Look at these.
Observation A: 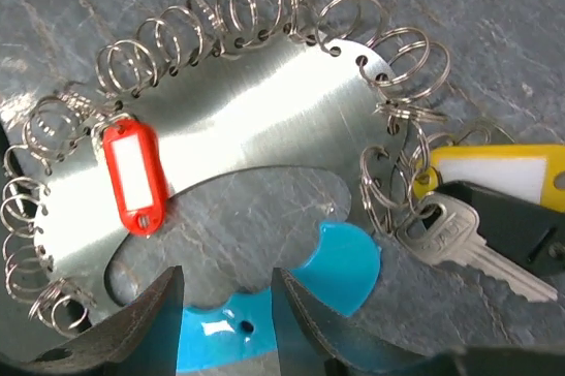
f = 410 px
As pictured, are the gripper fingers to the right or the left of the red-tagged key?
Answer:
right
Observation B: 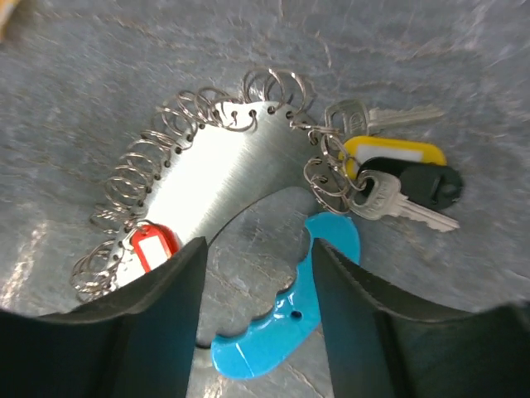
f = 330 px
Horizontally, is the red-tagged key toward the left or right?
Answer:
left
